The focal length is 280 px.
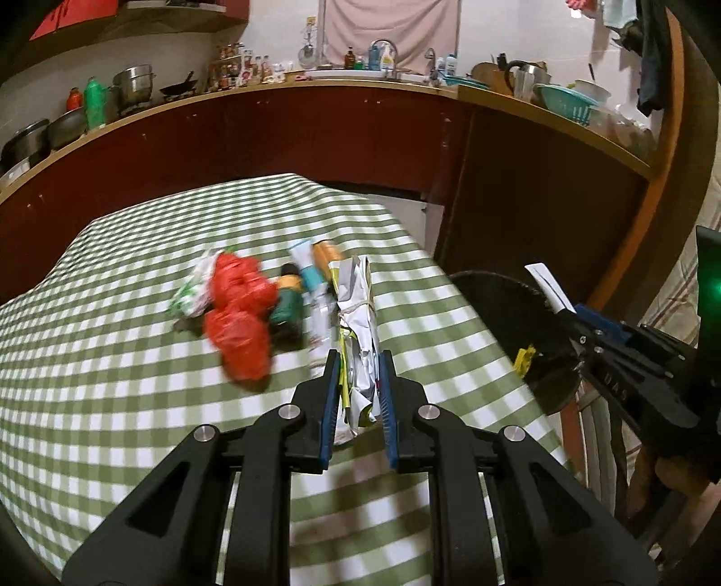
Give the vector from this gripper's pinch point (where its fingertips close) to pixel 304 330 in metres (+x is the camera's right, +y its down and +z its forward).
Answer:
(-0.043, -0.005, 0.077)

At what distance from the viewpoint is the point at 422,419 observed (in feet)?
0.244

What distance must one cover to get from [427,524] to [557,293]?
0.194m

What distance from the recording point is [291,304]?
0.198 meters

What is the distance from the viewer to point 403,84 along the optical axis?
4.196 feet

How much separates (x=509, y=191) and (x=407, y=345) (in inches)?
22.46

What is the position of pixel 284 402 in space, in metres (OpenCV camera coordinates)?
(-0.049, 0.071, 0.165)

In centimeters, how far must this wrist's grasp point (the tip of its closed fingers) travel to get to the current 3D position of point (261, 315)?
8.9

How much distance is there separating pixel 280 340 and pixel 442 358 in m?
0.120

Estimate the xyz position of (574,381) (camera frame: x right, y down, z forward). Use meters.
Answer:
(0.255, 0.108, 0.246)

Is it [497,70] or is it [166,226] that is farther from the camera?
[497,70]

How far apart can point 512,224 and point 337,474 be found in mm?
694

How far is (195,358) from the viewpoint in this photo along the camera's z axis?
180mm

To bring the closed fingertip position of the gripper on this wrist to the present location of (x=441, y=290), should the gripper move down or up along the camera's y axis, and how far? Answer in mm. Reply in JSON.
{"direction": "up", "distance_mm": 36}

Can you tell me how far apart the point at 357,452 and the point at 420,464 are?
94mm

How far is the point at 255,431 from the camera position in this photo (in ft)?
0.221

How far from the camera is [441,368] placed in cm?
18.6

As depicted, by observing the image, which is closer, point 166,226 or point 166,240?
point 166,240

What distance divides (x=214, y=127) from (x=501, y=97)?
1.817 m

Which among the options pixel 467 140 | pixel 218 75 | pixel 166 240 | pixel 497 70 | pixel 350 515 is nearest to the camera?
pixel 350 515

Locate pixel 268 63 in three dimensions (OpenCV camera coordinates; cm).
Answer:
(-74.3, -183.0, 158.5)

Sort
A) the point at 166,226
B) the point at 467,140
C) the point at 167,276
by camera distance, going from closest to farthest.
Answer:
the point at 167,276 → the point at 166,226 → the point at 467,140

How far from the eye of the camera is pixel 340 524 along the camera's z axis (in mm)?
111

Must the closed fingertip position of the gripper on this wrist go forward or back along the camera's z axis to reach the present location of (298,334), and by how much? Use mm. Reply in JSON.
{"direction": "forward", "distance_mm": 64}

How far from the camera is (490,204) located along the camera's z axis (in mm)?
609

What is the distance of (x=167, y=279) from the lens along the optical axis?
24.2 centimetres
